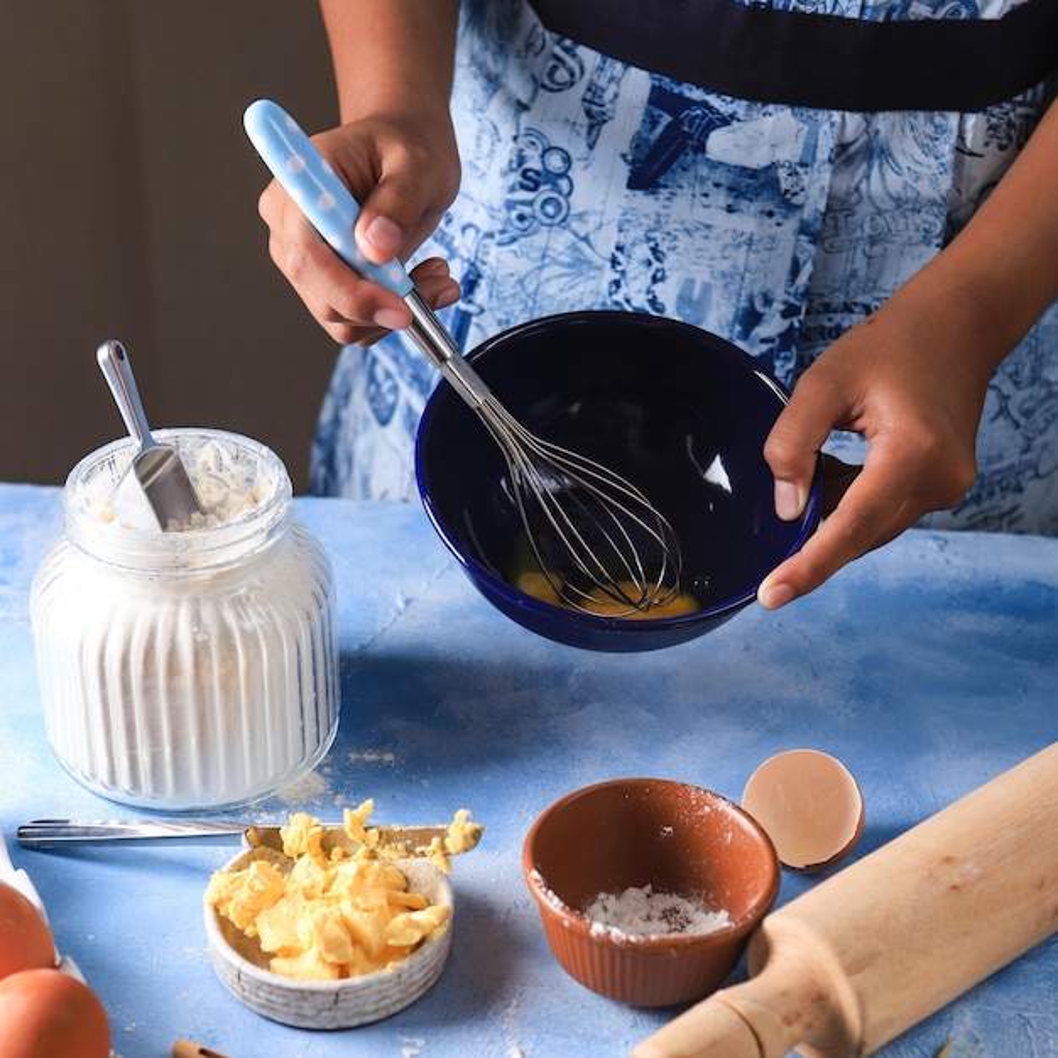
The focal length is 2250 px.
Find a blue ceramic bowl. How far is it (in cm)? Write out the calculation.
Location: (636, 433)
Opposite edges: (419, 426), (818, 501)
Span in pixels = sqrt((818 - 419)^2 + (501 - 426)^2) = 406 px
Actual span ≈ 17.2 cm
Distance = focal length * actual span / span in pixels = 2250 * 17.2 / 406 = 95.3 cm
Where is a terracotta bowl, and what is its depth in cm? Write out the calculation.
Location: (658, 861)
Opposite edges: (523, 864), (769, 908)
Span in pixels = sqrt((769 - 523)^2 + (908 - 864)^2) = 250 px
Actual span ≈ 9.0 cm
Distance = focal length * actual span / span in pixels = 2250 * 9.0 / 250 = 81.0 cm
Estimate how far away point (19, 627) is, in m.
0.966
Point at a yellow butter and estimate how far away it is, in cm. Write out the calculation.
Location: (330, 903)
Opposite edges: (212, 906), (445, 906)
Span in pixels = 445 - 212 = 233 px
Actual span ≈ 8.2 cm
Distance = focal length * actual span / span in pixels = 2250 * 8.2 / 233 = 79.2 cm
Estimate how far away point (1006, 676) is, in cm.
95.7
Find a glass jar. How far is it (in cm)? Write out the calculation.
Location: (186, 636)
Opposite edges: (186, 808), (190, 430)
Span in pixels = sqrt((190 - 186)^2 + (808 - 430)^2) = 378 px
Actual span ≈ 14.3 cm
Distance = focal length * actual span / span in pixels = 2250 * 14.3 / 378 = 85.1 cm
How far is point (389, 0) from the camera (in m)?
1.021
